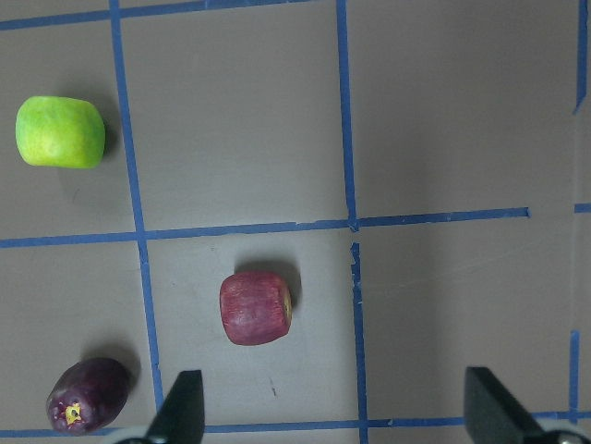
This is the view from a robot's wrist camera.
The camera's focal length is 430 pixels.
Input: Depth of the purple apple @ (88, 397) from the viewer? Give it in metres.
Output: 0.440 m
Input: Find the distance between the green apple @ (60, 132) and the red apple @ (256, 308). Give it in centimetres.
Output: 25.3 cm
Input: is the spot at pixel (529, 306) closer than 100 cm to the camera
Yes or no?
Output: yes
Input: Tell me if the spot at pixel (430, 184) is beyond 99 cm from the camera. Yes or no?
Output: no
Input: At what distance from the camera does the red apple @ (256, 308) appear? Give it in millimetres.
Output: 423 mm
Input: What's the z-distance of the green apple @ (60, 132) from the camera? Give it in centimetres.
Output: 41.0 cm
